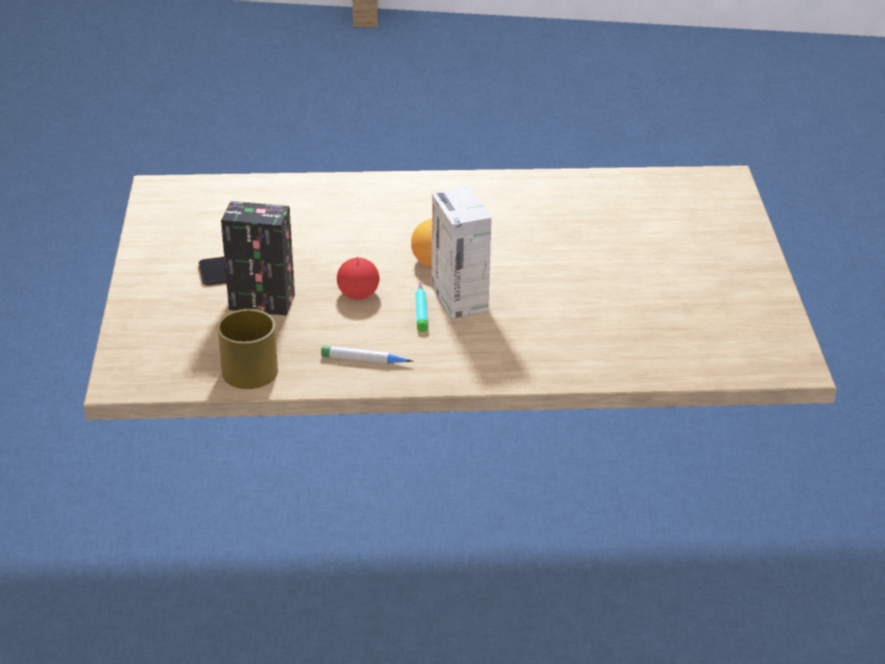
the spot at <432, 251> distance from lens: 241cm
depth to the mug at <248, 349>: 220cm
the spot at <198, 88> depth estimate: 460cm
